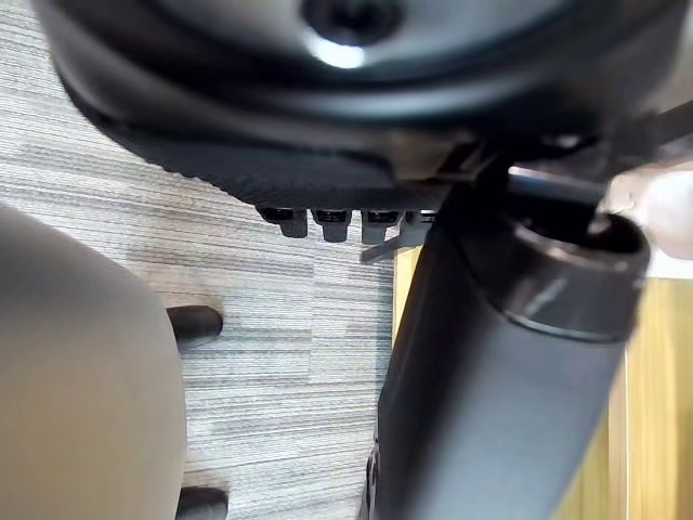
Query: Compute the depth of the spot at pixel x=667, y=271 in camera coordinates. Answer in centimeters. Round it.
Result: 22 cm.
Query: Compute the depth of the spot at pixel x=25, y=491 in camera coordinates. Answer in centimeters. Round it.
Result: 11 cm.
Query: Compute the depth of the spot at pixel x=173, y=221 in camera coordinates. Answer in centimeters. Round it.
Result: 52 cm.
